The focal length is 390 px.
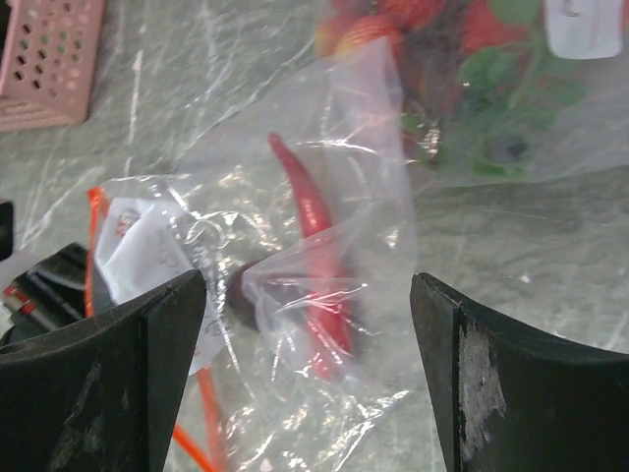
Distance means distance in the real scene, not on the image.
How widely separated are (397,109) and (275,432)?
0.23 meters

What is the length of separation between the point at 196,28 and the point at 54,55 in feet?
0.46

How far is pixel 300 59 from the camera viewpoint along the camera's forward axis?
311 millimetres

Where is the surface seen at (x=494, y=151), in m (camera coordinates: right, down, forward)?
(0.089, -0.042, 0.198)

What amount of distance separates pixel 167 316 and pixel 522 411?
0.09m

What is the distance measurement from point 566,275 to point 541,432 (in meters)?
0.19

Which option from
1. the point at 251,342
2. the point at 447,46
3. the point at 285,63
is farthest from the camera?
the point at 285,63

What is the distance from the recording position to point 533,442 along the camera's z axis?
67 millimetres

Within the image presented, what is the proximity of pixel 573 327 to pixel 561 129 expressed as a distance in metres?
0.11

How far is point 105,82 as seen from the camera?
402 millimetres

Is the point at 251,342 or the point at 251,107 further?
the point at 251,107

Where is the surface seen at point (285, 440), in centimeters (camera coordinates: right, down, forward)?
(-2.6, 14.6, 27.1)

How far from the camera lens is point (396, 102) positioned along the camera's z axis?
0.19m

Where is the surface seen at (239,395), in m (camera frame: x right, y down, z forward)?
(-0.062, 0.122, 0.290)

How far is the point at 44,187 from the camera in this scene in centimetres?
41.7

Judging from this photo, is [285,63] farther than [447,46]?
Yes

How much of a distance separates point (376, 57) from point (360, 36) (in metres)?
0.03

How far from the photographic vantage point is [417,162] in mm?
203

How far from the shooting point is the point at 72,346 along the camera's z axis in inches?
2.56

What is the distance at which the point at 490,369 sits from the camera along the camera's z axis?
8.2 centimetres

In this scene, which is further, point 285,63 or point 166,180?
point 285,63

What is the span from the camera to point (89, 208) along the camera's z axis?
1.259 ft

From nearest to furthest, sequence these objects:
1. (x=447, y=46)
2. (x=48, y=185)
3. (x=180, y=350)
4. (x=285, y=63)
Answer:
1. (x=180, y=350)
2. (x=447, y=46)
3. (x=285, y=63)
4. (x=48, y=185)
